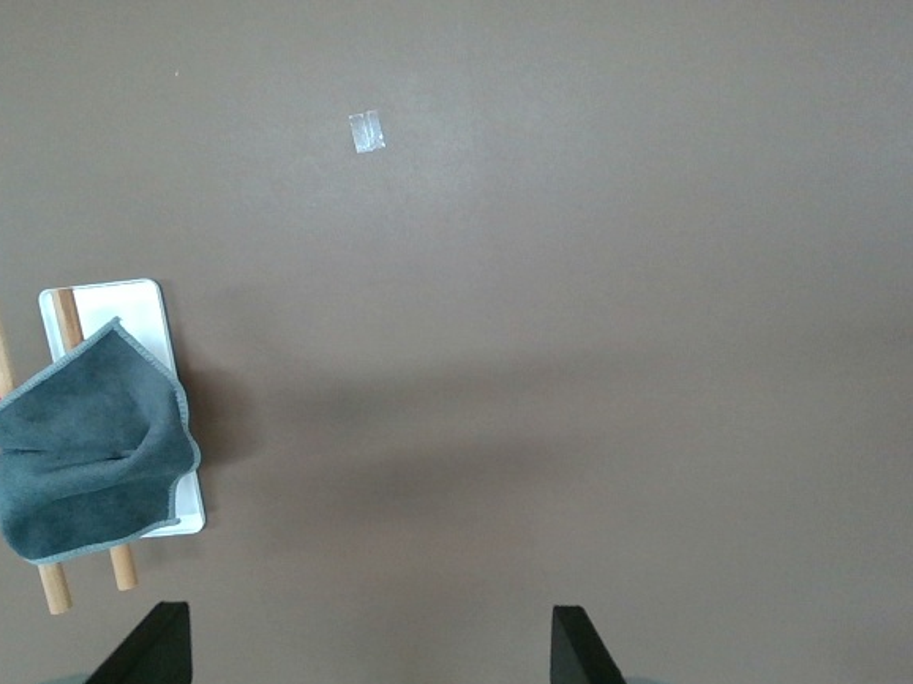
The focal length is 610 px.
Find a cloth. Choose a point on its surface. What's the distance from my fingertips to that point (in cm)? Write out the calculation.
Where the fingertips would meet: at (374, 617), depth ≈ 16.4 cm
Cloth: at (97, 446), depth ≈ 43.0 cm
Forward = object depth − fingertip depth = 43.0 − 16.4 = 26.6 cm
Right of the fingertips ≈ -21.2 cm
Down from the fingertips ≈ -2.0 cm
Total distance = √(forward² + right² + down²) = √(26.6² + (-21.2)² + (-2.0)²) = 34.1 cm
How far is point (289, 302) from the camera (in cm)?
52.9
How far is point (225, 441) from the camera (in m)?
0.557
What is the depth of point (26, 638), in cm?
60.5
